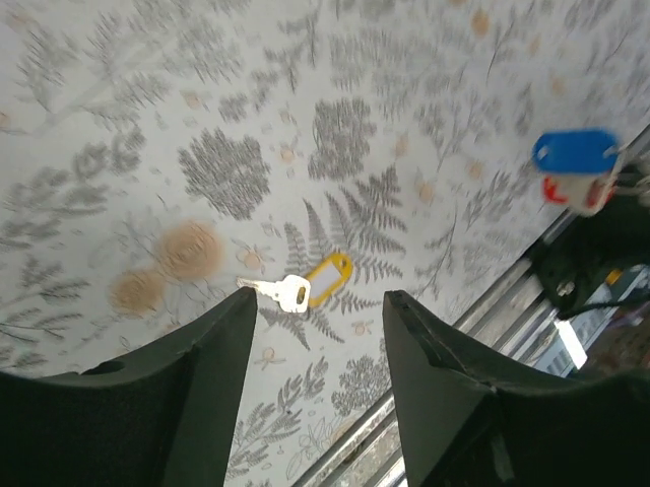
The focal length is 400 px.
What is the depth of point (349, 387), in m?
0.30
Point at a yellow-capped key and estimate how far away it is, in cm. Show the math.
Pixel: (332, 273)
Opposite edges: (309, 293), (350, 258)
Size in the image = sqrt((350 - 309)^2 + (293 - 258)^2) = 54 px
True size ≈ 4.1 cm
Distance from the camera = focal length * true size / size in the image = 400 * 4.1 / 54 = 30.4 cm
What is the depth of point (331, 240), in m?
0.30
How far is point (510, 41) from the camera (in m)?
0.37
